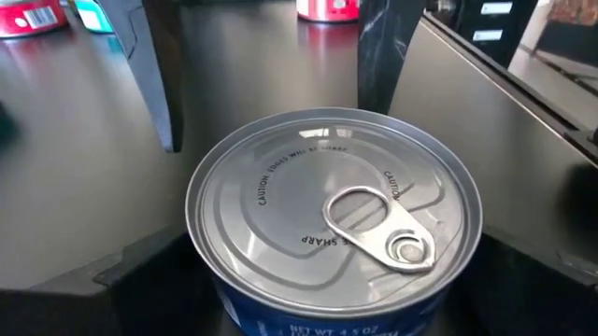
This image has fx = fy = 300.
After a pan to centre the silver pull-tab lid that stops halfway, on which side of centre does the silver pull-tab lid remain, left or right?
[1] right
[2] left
1
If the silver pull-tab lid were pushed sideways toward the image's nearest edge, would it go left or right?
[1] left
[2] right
2
